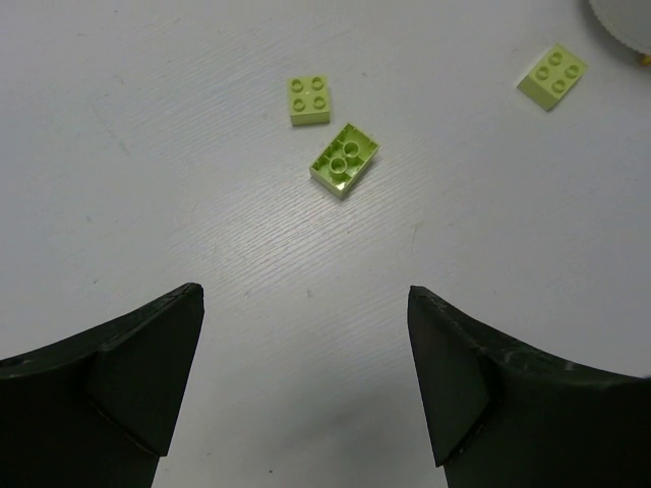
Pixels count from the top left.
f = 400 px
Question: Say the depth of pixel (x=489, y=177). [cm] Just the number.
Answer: 32.0

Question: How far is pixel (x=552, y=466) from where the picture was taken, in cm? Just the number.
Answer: 6.1

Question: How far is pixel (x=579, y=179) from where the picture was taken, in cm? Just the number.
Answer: 31.8

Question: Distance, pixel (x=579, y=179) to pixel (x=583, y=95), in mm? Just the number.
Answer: 72

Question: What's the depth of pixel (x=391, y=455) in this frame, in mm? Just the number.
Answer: 297

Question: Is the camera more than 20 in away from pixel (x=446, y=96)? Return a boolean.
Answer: false

